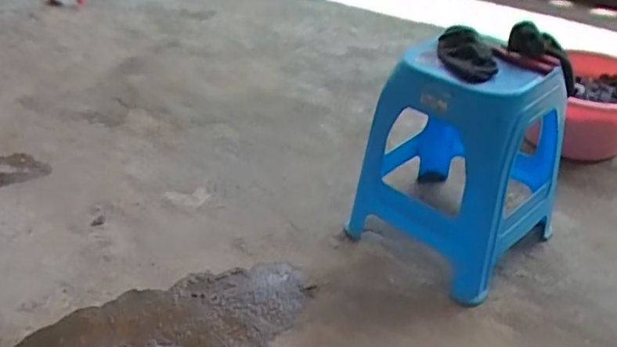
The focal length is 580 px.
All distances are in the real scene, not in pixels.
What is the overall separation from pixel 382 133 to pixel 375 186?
146 millimetres

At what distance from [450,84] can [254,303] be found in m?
0.567

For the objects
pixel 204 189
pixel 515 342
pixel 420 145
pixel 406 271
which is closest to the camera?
pixel 515 342

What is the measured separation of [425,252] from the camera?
1.203m

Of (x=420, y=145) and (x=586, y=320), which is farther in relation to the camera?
(x=420, y=145)

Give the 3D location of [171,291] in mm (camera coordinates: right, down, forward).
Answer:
(-283, 243, 1195)

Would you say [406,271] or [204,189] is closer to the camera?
[406,271]

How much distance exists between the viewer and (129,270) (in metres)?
1.239

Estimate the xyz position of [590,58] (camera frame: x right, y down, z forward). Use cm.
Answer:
(79.2, -32.4, 162.8)

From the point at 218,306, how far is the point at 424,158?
623mm

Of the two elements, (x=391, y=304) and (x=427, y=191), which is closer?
(x=391, y=304)

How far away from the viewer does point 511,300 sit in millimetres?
1157

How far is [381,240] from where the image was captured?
1293 mm

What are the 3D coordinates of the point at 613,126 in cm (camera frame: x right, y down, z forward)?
(74.3, -11.5, 141.4)

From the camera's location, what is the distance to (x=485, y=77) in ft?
3.418

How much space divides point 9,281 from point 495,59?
1.125 meters

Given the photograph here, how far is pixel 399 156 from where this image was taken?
135.9cm

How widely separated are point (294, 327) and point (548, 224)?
2.073 feet

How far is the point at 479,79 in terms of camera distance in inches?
40.83

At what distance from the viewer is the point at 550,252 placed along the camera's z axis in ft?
4.179

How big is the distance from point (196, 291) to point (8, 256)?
47.9cm

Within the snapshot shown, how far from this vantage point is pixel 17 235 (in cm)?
134.1

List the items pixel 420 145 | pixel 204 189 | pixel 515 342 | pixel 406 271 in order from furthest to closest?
pixel 204 189, pixel 420 145, pixel 406 271, pixel 515 342
